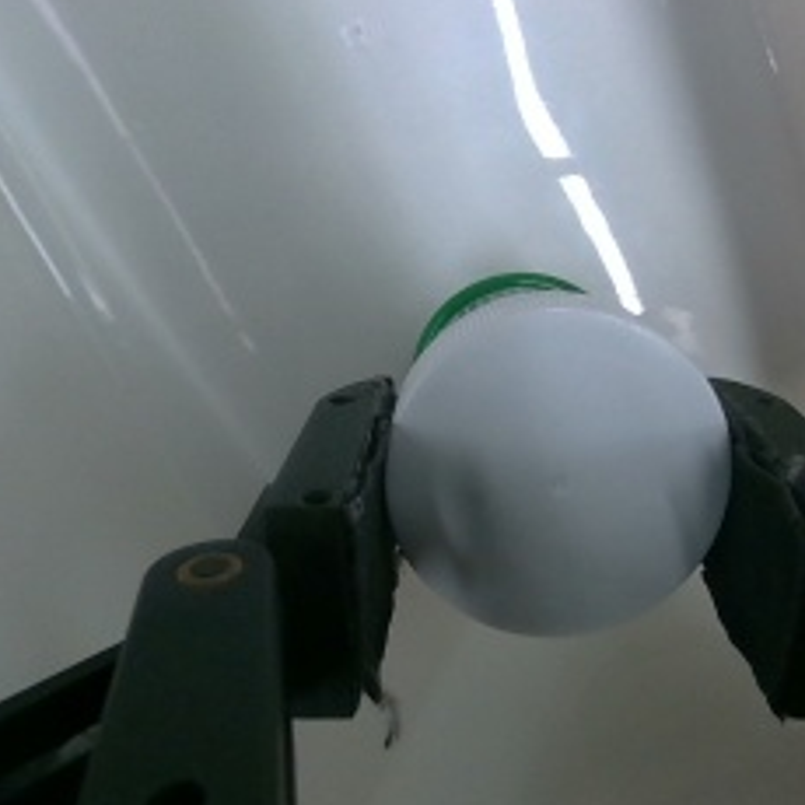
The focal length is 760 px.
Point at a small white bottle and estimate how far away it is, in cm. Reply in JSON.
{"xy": [551, 467], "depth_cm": 8.6}
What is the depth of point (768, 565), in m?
0.079
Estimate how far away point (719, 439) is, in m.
0.087
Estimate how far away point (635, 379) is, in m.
0.085
